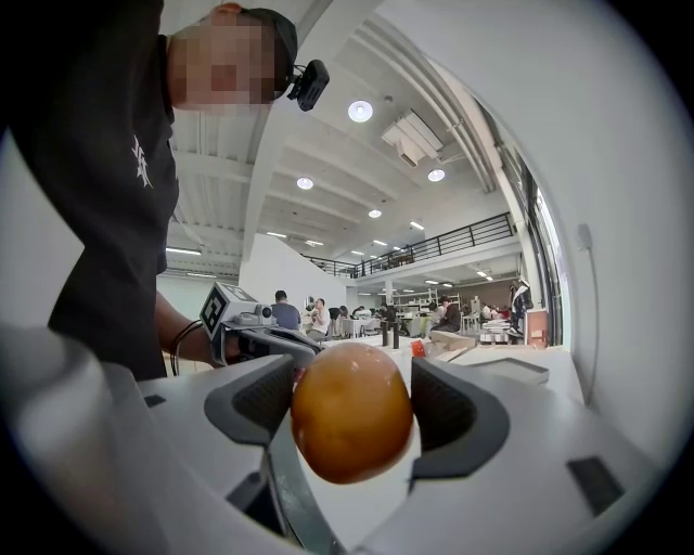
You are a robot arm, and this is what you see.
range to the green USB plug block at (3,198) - Green USB plug block not found
measured depth of the surface at (269,286) - 4.45 m
railed gallery pixel - (435,244)
the surface at (373,297) depth (from camera) - 7.67 m
